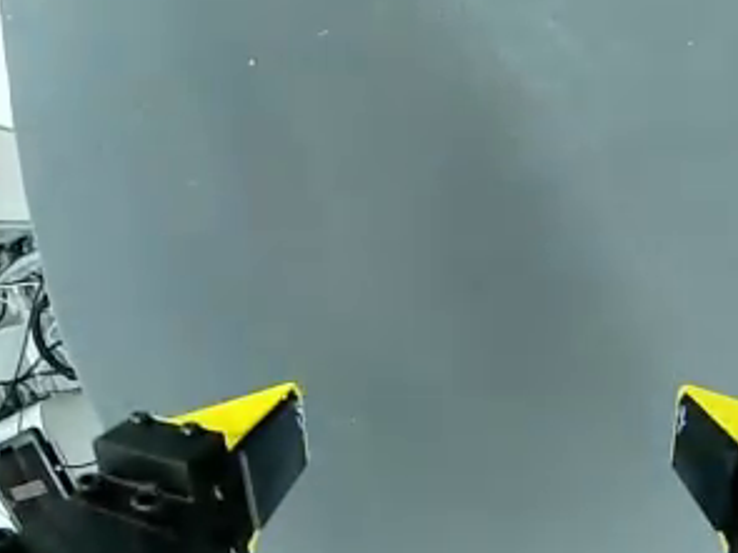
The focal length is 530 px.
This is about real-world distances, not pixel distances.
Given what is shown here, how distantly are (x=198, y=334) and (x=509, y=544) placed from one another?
7.29 inches

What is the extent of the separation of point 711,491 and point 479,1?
218 millimetres

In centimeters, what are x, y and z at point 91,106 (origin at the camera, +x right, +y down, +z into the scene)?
(-15.6, -8.3, 24.9)

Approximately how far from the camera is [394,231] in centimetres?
23.1

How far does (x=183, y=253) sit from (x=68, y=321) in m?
0.09

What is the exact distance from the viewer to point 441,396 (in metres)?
0.24

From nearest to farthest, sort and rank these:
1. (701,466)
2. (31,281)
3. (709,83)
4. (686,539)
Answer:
(701,466) → (709,83) → (686,539) → (31,281)

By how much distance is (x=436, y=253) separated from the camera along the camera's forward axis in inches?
9.02

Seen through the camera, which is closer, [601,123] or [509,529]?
[601,123]

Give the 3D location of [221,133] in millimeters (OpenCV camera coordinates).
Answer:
(-72, -64, 238)

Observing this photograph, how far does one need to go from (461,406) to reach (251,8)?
21.4 cm

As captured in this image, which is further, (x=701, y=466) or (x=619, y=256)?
(x=619, y=256)

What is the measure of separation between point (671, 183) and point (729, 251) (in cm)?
4.6

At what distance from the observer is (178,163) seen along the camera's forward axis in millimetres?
243

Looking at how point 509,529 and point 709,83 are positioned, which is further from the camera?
point 509,529

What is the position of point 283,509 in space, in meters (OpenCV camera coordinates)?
(-0.049, 0.121, 0.255)

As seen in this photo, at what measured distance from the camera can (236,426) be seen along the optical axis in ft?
0.31

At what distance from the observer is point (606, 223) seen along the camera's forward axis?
8.53 inches

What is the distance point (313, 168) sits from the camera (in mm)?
233

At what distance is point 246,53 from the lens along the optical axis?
9.14 inches

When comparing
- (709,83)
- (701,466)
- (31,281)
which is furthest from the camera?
(31,281)

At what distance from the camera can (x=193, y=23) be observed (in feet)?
0.77

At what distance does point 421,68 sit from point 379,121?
0.100ft
